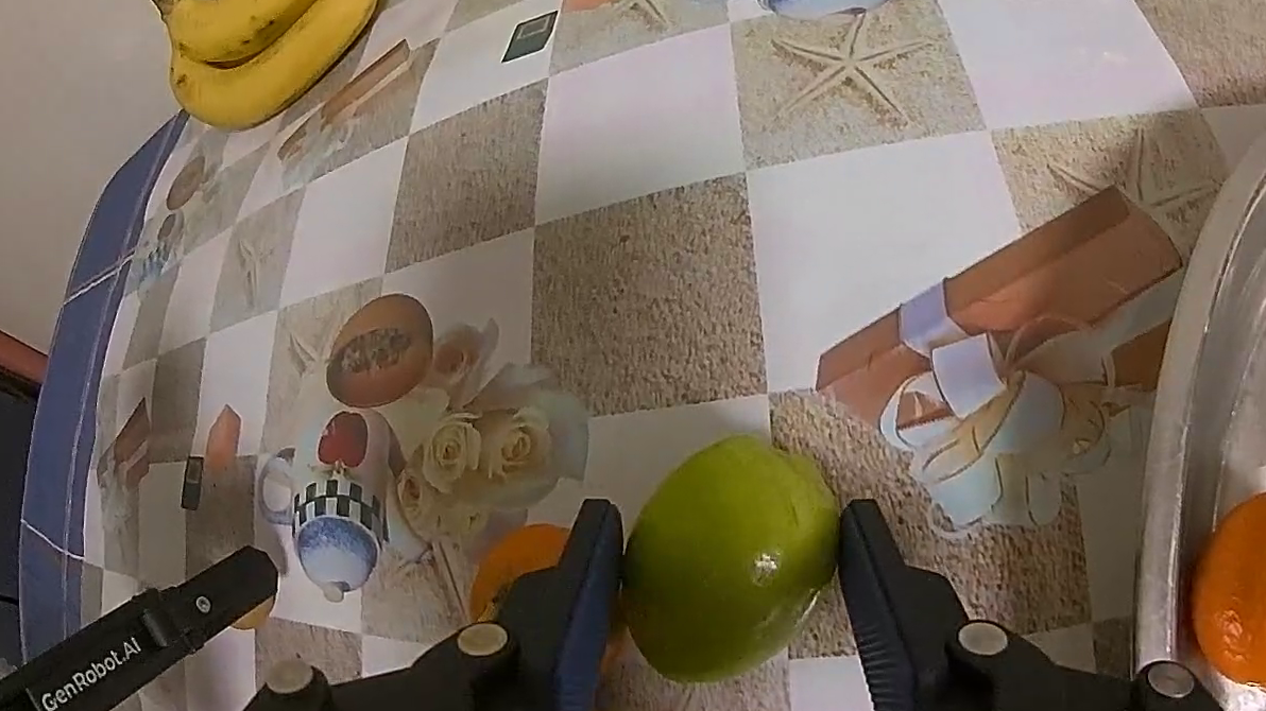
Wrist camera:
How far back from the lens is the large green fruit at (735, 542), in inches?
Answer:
About 4.2 inches.
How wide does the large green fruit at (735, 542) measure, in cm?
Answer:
I'd say 3.6 centimeters.
